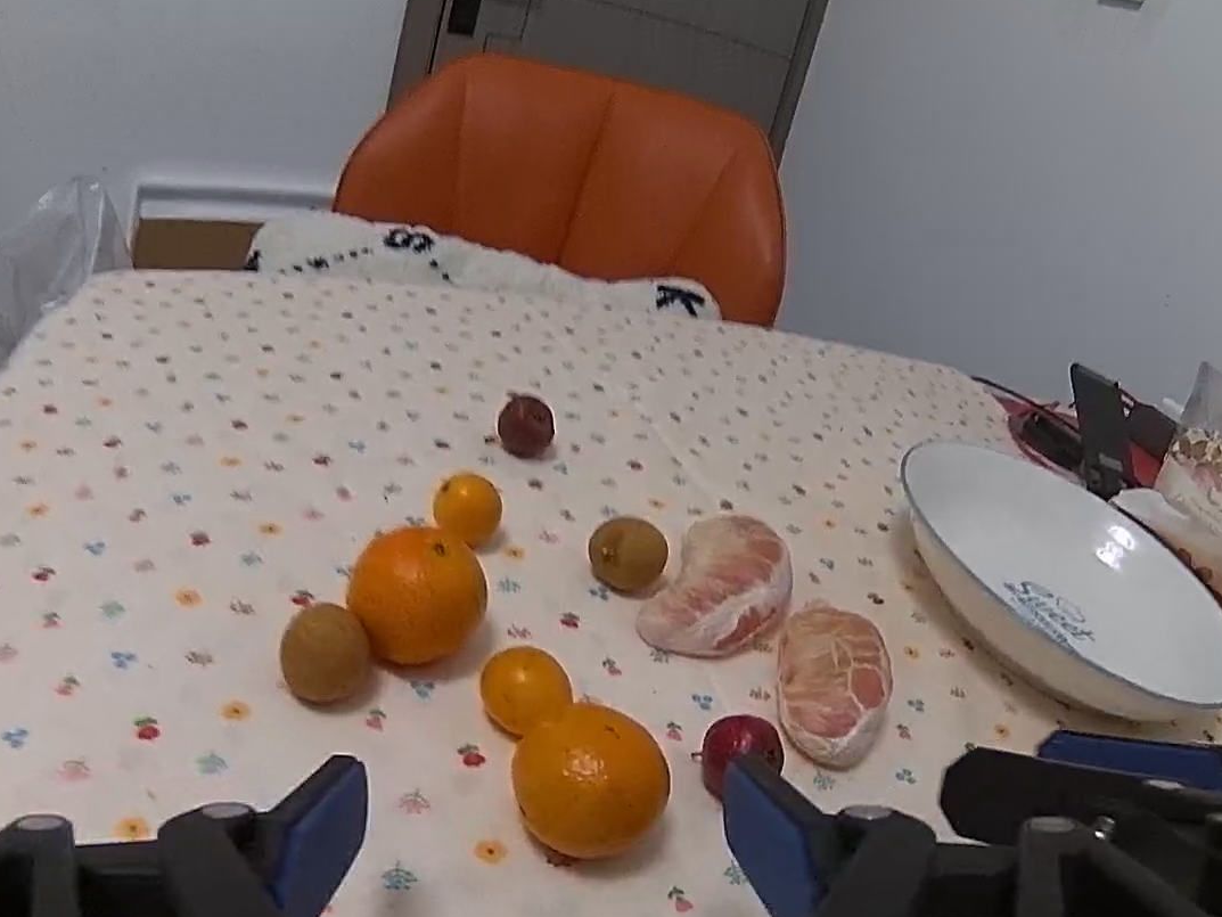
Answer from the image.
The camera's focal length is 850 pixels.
Query: Vertically in the frame, which direction is the brown fruit near x=624, y=547 from the small orange near x=592, y=778: down or up?
Result: up
Query: Judging by the photo, is the brown fruit near x=624, y=547 more to the left or more to the right than the plate near x=1067, y=588?
Result: left
Query: which direction does the plate near x=1067, y=588 need to be dragged to reach the small orange near x=592, y=778, right or left?
Result: left
Query: With respect to the small orange near x=592, y=778, where is the brown fruit near x=624, y=547 in depth from the camera: farther or closer?
Result: farther
